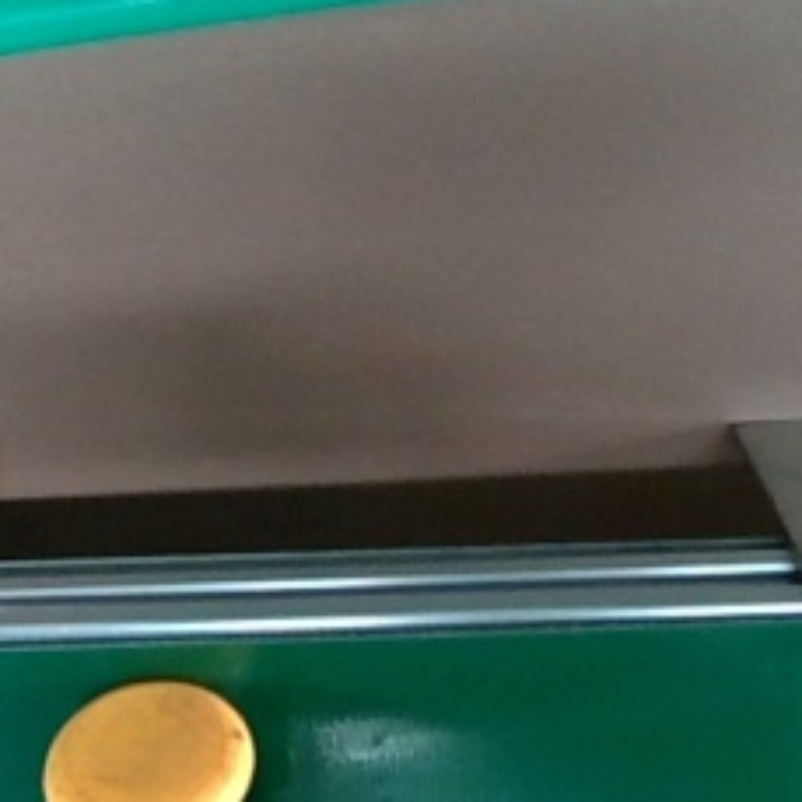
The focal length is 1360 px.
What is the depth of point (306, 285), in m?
0.302
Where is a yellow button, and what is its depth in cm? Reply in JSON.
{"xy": [148, 772], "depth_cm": 25.5}
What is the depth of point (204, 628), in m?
0.263
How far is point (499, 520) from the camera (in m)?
0.321
